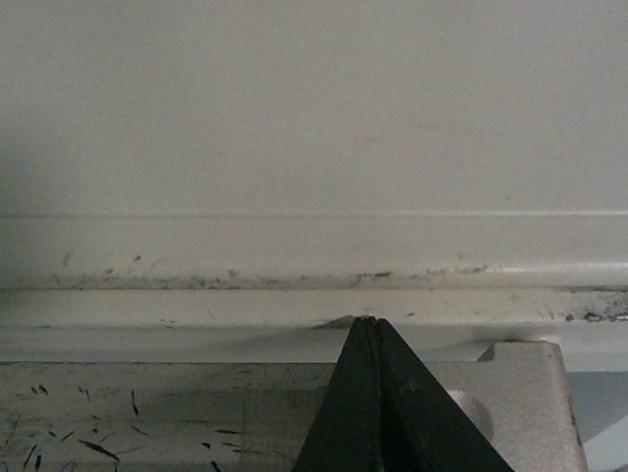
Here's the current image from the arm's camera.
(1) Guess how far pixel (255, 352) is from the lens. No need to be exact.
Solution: Approximately 10 centimeters.
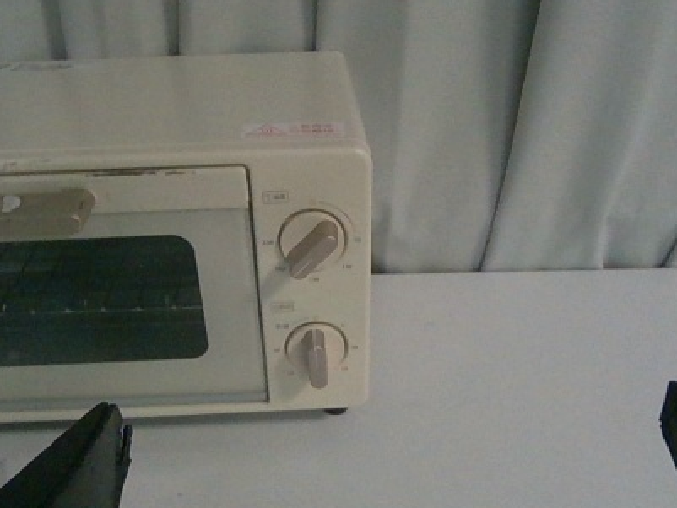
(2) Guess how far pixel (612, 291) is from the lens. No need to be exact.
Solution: Approximately 58 centimeters.
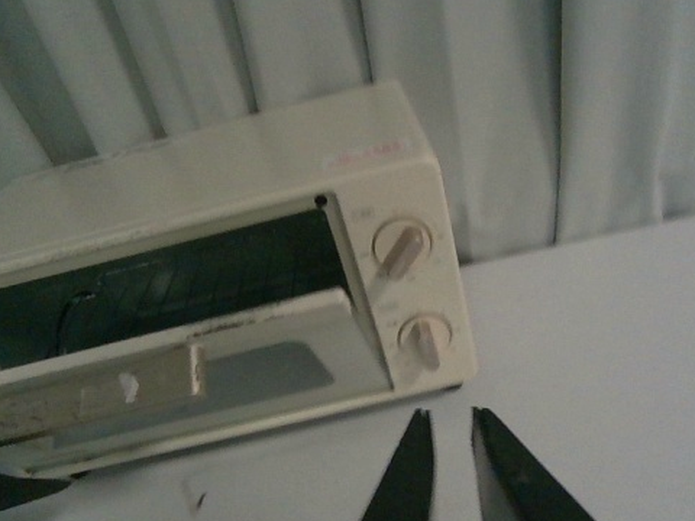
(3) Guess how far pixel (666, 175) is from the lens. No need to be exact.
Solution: Approximately 53 centimeters.
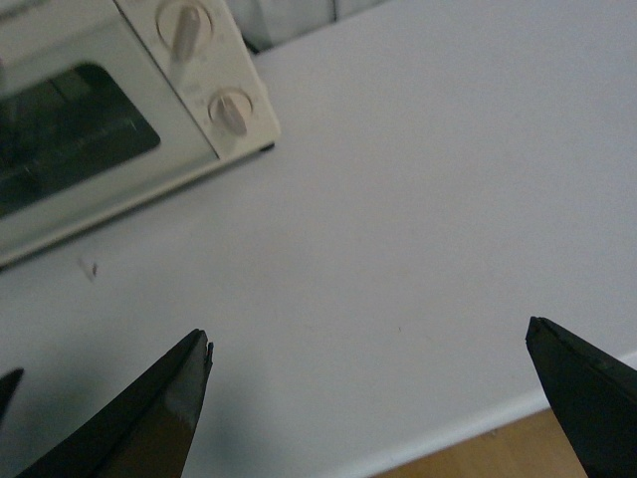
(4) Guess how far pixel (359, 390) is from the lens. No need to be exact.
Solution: Approximately 25 centimeters.
